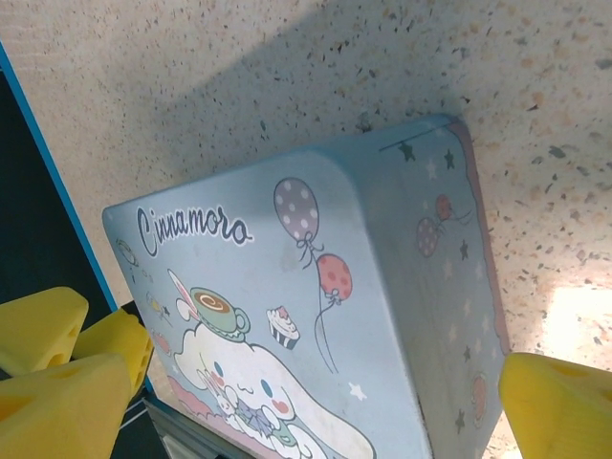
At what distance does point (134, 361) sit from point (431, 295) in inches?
8.36

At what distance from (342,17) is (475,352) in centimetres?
13.5

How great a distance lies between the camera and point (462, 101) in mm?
132

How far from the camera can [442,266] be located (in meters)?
0.105

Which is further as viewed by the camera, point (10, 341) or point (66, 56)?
point (66, 56)

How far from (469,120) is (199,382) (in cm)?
16.4

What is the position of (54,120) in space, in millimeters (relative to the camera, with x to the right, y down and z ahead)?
(-281, -125, 412)

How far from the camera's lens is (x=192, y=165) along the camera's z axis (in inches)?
10.27

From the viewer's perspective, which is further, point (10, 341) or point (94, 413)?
point (10, 341)

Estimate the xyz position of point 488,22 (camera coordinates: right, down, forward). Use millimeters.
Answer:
(58, -68, 119)

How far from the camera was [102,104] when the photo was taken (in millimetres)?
320

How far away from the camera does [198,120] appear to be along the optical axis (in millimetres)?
238

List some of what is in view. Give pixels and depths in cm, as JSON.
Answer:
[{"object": "tin", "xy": [316, 316], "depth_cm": 10.1}]

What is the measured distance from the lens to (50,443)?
6.8cm

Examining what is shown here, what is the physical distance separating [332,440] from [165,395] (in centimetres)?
46.6

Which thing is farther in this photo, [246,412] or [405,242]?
[246,412]

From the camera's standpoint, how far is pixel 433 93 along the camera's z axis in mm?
137

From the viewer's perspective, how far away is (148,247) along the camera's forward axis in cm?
16.8
